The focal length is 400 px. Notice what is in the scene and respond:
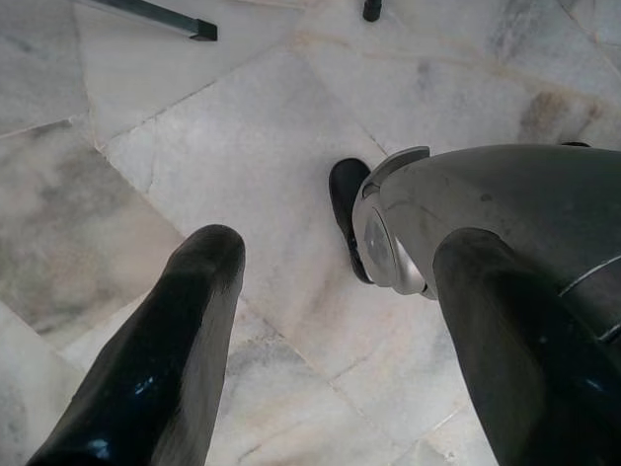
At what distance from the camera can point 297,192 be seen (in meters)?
0.594

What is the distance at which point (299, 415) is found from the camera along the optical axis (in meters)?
0.657

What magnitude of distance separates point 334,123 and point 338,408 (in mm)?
449

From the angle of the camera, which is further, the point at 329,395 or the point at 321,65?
the point at 329,395

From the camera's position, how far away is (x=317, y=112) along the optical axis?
575mm

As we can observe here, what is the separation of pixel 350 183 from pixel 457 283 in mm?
482

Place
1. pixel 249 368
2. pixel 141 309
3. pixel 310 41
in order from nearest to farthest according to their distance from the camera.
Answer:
pixel 141 309 → pixel 310 41 → pixel 249 368

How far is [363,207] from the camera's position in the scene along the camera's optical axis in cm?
32.5

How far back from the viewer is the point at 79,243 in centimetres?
60.6

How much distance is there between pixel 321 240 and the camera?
60.7cm

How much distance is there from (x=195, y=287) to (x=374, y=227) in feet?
0.775

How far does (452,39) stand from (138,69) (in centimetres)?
44.0

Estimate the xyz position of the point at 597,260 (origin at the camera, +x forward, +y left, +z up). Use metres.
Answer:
(0.089, -0.064, -0.006)

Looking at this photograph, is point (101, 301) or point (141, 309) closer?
point (141, 309)

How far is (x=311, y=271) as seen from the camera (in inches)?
24.19

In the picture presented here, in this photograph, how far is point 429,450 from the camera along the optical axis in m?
0.670

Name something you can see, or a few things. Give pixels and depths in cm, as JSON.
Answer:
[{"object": "marble floor", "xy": [239, 173], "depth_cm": 58.9}]

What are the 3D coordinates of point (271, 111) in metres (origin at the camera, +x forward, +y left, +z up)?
(0.574, 0.055, 0.174)
